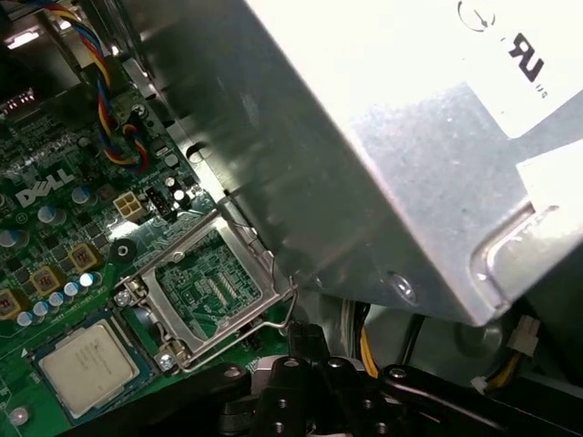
Checking: how far is the point at (530,389) from my camera right now in mm? Answer in a sentence.
It's 180mm away.
what depth is the pale metal housing at (364,164) at
In mm, please. Tell me briefly.
44mm from the camera.
Which one is deeper in the image, the point at (99,304) or the point at (332,97)? Tell me briefly.
The point at (99,304).
Say the depth of the cpu at (89,367). In mm, please. Tell me briefly.
Roughly 159mm from the viewpoint.
